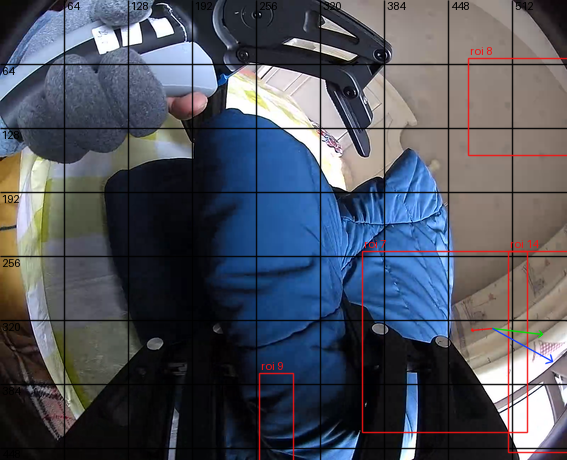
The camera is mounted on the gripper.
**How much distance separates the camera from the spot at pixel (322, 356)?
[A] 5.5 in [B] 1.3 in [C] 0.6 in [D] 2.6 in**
[D] 2.6 in

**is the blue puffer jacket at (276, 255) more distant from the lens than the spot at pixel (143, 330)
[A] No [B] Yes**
[A] No

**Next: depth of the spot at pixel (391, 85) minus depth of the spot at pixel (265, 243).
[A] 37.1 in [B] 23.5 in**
[A] 37.1 in

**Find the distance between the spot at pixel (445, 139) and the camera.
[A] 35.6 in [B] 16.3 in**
[A] 35.6 in

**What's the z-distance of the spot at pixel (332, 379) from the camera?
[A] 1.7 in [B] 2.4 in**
[B] 2.4 in

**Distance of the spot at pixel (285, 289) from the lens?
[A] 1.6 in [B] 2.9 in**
[B] 2.9 in

